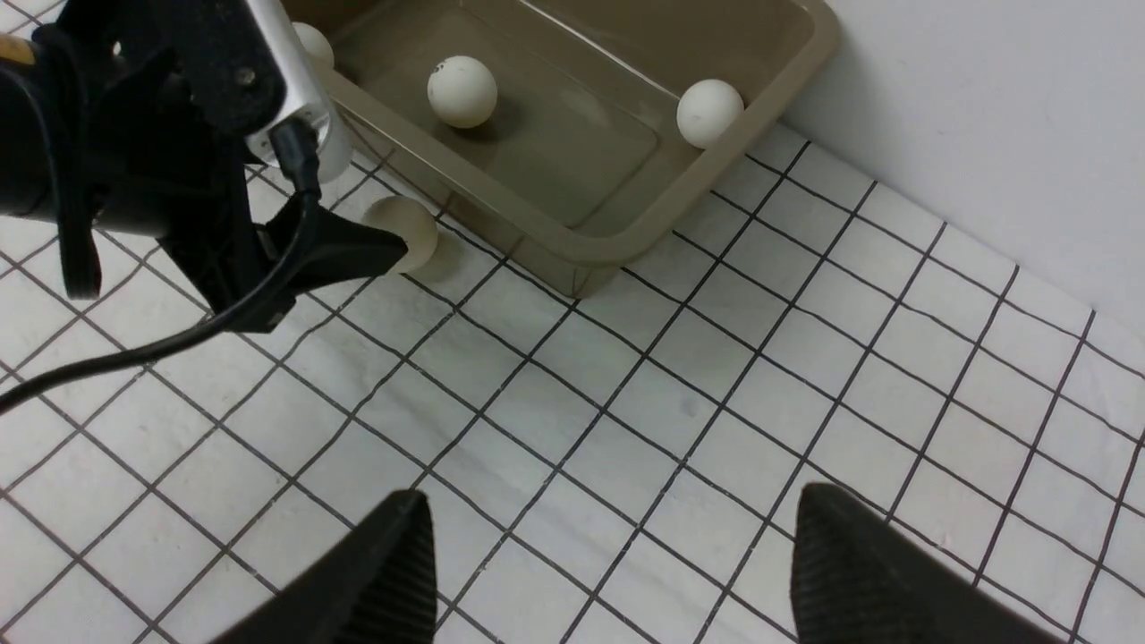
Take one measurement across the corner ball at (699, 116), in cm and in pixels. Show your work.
Real span ≈ 3.9 cm
Opposite edges: (682, 136), (729, 85)
Span in the image = sqrt((729 - 682)^2 + (136 - 85)^2) = 69 px
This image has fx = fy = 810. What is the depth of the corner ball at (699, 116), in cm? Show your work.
Distance from the camera = focal length * real span / span in the image = 810 * 3.9 / 69 = 45.8 cm
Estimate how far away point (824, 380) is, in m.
0.435
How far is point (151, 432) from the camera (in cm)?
38.3
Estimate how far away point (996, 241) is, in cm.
48.4
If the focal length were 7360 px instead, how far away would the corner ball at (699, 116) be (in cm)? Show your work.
Distance from the camera = focal length * real span / span in the image = 7360 * 3.9 / 69 = 416.0 cm
